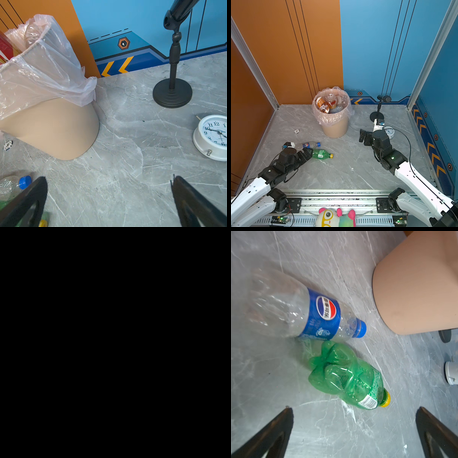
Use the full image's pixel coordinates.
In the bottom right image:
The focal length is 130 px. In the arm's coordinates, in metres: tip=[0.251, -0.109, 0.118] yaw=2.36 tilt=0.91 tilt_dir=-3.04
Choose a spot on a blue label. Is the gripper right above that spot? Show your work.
Blue label: pixel (323, 319)
Where the gripper would land: (304, 394)
Gap right in the picture ≈ -0.005 m, ignoring height (the point only appears right of the landing spot because of the viewpoint)
Gap up in the picture ≈ 0.083 m
Picture right, in the arm's axes = (cos(yaw), sin(yaw)) = (cos(2.36), sin(2.36)) = (-0.710, 0.704)
Picture up, in the arm's axes = (-sin(yaw), cos(yaw)) = (-0.704, -0.710)
Move = gap right × picture right + gap up × picture up = -0.005 × (-0.710, 0.704) + 0.083 × (-0.704, -0.710) = (-0.055, -0.062) m
Goal = tip + move = (0.251, -0.109) + (-0.055, -0.062) = (0.196, -0.171) m
Distance to move = √((-0.055)² + (-0.062)²) = 0.083 m
Lined up (within 0.02 m)? 0.083 ≥ 0.02, so no
